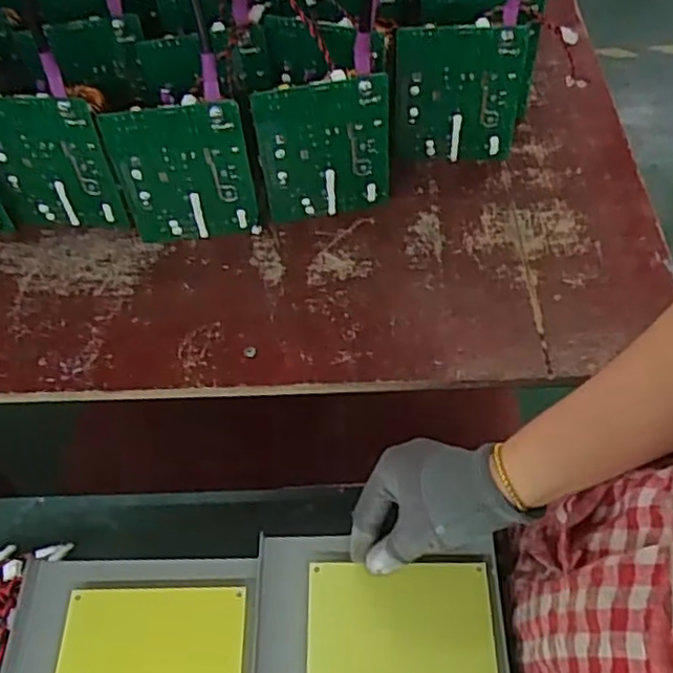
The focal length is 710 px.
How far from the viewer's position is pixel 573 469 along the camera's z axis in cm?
41.9

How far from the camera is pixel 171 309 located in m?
0.658

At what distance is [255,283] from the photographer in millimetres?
672

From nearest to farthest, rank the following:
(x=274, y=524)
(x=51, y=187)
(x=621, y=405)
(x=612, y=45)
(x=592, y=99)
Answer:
(x=621, y=405)
(x=274, y=524)
(x=51, y=187)
(x=592, y=99)
(x=612, y=45)

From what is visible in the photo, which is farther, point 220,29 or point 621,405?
point 220,29

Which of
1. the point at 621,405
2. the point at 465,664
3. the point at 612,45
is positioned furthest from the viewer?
the point at 612,45

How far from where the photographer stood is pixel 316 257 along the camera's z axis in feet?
2.255

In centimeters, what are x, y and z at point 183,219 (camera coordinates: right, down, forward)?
(-14.8, -11.3, 68.3)

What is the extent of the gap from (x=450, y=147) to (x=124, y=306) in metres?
0.371

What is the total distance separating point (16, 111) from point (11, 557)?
14.90 inches

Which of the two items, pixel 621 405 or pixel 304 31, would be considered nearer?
pixel 621 405

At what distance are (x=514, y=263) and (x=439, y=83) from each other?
0.189m

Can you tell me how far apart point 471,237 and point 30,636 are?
1.666ft

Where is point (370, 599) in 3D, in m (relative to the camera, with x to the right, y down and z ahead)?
(0.023, 0.181, 0.486)

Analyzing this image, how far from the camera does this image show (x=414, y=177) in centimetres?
74.0

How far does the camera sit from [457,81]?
2.232 feet

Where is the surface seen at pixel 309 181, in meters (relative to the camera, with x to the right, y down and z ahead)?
(-0.026, -0.149, 0.679)

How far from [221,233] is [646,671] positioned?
52.1 centimetres

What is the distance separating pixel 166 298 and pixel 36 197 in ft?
0.546

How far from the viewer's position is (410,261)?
2.234ft

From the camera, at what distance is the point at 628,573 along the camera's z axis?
0.355m

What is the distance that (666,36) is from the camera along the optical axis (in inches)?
86.82
